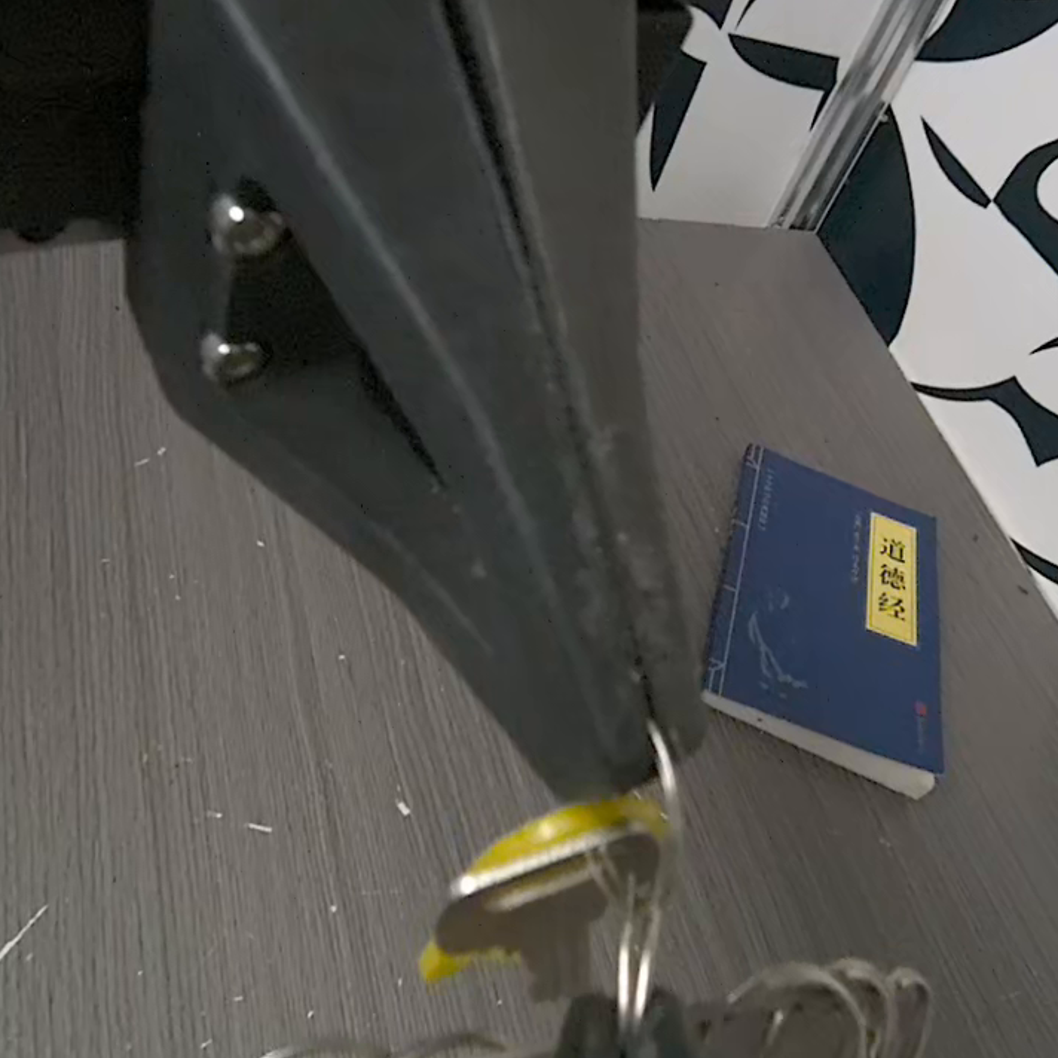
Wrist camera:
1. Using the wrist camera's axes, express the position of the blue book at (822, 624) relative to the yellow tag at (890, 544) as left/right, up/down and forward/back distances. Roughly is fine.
2 in to the left; 1 in down; 2 in back
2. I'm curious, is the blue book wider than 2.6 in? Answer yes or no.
Yes
